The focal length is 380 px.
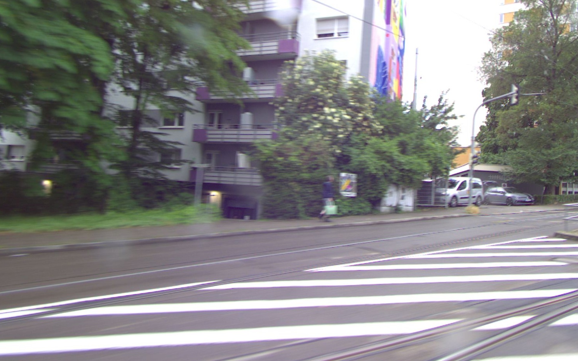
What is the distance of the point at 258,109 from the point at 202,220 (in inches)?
530

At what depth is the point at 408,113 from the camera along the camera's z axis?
21.5 meters

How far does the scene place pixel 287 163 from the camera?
15.1m

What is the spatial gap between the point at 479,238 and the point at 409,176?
9392mm

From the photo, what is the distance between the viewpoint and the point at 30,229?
10974 millimetres

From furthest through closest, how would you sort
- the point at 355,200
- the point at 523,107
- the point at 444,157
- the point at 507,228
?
the point at 523,107 > the point at 444,157 > the point at 355,200 > the point at 507,228

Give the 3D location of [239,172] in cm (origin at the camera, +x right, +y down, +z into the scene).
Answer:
(-315, -53, 2475)

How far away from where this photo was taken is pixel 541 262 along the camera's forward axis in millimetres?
6988

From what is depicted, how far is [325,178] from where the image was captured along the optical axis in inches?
577

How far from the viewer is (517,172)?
94.6ft

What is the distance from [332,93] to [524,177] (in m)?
20.3

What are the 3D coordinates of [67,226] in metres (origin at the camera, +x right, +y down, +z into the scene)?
(-6.39, 1.27, 11.49)

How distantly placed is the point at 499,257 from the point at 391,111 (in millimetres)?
13749

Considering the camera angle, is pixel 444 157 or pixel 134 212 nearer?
pixel 134 212

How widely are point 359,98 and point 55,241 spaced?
47.6ft

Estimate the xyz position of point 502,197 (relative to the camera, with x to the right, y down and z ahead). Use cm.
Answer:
(1652, 126, 2873)

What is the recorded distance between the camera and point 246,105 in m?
26.0

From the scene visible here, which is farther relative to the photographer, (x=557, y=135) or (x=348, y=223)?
(x=557, y=135)

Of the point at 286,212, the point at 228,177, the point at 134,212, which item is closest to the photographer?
the point at 134,212

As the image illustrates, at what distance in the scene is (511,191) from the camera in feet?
91.7

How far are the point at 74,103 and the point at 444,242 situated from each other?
11.4 m

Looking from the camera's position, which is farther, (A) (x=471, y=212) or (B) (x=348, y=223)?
(A) (x=471, y=212)

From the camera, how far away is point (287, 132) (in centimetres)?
1797
